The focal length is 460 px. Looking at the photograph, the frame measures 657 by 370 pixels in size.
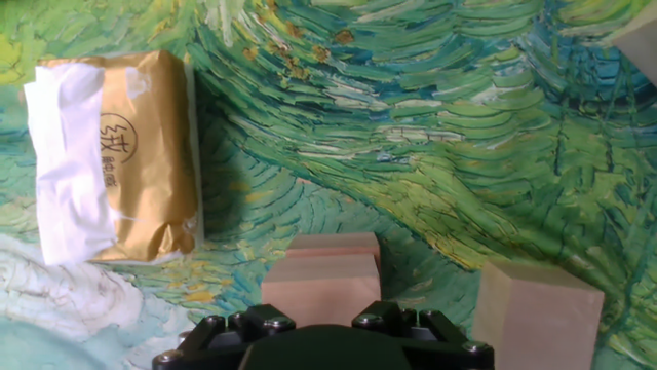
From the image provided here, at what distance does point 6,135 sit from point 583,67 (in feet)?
1.427

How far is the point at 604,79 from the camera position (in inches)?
13.36

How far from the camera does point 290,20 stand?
1.132ft

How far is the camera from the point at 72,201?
0.984ft

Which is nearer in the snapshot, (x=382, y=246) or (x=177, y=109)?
(x=177, y=109)

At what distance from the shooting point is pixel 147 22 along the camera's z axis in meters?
0.349

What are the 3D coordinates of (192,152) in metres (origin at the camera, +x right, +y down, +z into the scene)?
(-0.098, -0.019, 0.325)

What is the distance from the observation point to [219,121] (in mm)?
350

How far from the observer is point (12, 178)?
14.11 inches

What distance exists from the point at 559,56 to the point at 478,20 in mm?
65

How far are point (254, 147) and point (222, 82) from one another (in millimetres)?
54

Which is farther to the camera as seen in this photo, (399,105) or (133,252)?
(399,105)

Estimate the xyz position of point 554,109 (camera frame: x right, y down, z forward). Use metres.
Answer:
(0.163, -0.052, 0.341)

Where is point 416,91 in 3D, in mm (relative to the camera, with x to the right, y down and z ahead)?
(63, -66, 345)

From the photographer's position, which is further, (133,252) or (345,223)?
(345,223)

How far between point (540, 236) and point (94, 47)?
1.186ft

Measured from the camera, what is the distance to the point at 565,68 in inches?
13.40

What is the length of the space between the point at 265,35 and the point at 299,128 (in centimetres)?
7.4

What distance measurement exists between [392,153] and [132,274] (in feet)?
0.719

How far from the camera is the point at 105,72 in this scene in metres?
0.293

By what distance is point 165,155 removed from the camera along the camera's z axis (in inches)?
11.79
